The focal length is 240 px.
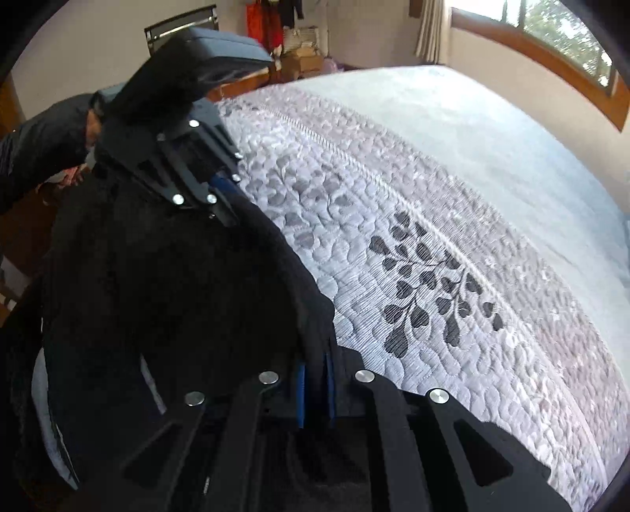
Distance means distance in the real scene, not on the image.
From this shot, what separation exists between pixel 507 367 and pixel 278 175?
380 millimetres

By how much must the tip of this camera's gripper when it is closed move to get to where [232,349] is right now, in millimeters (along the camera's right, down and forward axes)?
(-63, 25, 38)

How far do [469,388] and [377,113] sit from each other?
545 millimetres

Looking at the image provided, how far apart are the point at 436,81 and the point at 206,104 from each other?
95.2cm

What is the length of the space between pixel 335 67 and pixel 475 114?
6.234ft

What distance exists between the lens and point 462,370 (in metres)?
0.185

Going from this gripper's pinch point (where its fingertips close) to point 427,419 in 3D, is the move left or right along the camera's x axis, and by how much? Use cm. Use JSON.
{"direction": "right", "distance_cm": 3.2}

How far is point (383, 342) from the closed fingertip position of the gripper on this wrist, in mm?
103

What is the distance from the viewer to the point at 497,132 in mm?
454

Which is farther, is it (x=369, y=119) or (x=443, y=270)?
(x=369, y=119)

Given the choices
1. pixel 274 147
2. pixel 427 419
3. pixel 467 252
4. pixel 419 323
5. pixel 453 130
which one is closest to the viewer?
pixel 427 419

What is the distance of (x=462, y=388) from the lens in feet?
0.577

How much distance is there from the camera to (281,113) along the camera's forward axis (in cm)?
44.5

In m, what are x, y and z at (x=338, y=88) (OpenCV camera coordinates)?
(0.068, -0.507, 0.544)

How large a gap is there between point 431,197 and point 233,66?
1.024ft

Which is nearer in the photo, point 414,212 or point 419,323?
point 419,323

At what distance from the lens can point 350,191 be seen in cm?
31.0

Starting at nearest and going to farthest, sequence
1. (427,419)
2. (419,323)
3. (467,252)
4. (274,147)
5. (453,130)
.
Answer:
(427,419) → (419,323) → (467,252) → (274,147) → (453,130)

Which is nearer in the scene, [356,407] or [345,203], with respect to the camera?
[356,407]

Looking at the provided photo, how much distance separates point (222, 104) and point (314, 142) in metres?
0.359

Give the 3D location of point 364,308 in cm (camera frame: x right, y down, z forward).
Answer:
(4.7, 3.9, 22.4)

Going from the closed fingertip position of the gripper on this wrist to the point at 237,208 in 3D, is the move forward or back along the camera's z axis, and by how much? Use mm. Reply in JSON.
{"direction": "forward", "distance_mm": 28}

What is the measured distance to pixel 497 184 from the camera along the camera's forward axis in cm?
34.2

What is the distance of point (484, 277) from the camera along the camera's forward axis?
0.241m

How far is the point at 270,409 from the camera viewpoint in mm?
62

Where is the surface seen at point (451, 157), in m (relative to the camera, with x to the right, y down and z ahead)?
(0.263, -0.213, 0.376)

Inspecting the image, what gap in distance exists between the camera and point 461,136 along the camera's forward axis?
1.395 ft
